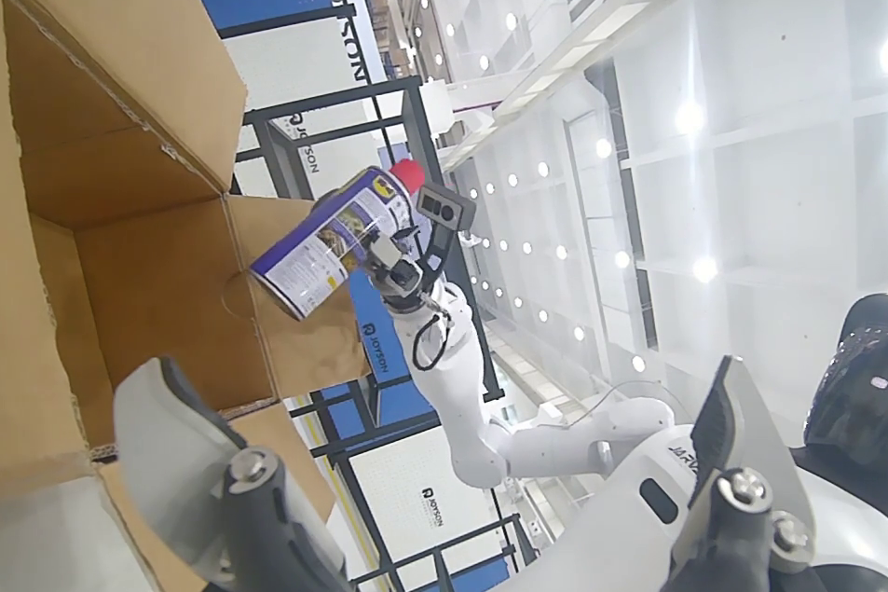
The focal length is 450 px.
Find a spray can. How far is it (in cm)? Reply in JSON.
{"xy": [303, 268], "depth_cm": 38.8}
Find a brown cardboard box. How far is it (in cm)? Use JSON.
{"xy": [92, 240], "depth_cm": 43.5}
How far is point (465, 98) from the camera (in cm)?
611.2
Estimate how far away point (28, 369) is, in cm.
14.6
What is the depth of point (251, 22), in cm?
243.6
